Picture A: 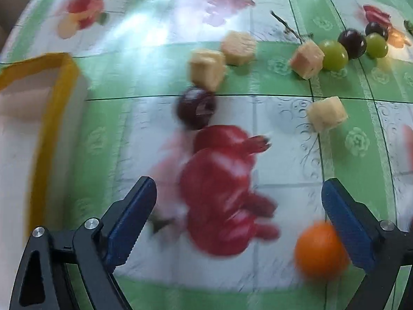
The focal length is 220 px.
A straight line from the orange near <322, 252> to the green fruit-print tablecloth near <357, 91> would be 13.8 centimetres long.
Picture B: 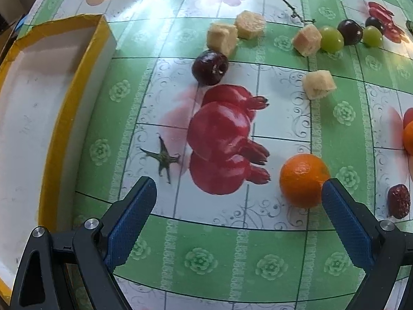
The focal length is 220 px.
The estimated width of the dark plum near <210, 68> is 2.6 centimetres.
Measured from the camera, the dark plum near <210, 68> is 15.9 centimetres away.
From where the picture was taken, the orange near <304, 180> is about 12.3 centimetres away.
